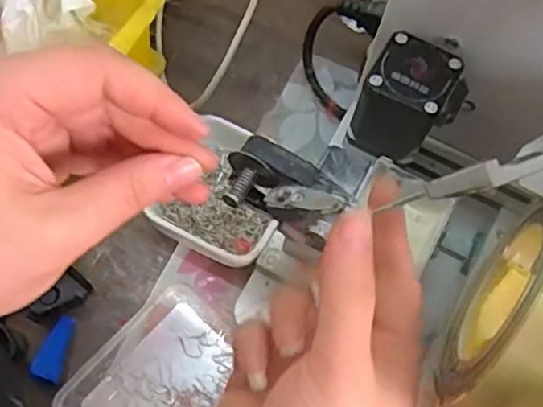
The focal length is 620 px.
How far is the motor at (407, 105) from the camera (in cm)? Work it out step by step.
Edge pixels: (437, 45), (377, 158)
Actual size ≈ 7.1 cm
Apparent size = √((437 - 377)² + (158 - 45)²) = 128 px
Depth = focal length × actual size / apparent size = 620 × 7.1 / 128 = 34.4 cm
